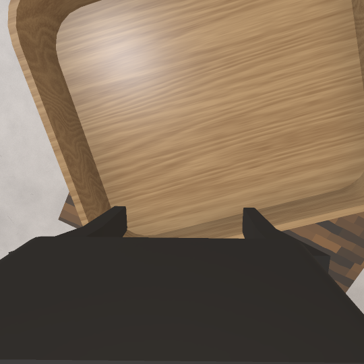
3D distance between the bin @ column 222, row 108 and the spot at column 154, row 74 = 75 millimeters
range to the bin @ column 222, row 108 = 241 millimeters
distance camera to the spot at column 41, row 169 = 282 millimeters
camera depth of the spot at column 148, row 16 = 232 millimeters
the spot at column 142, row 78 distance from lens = 244 millimeters
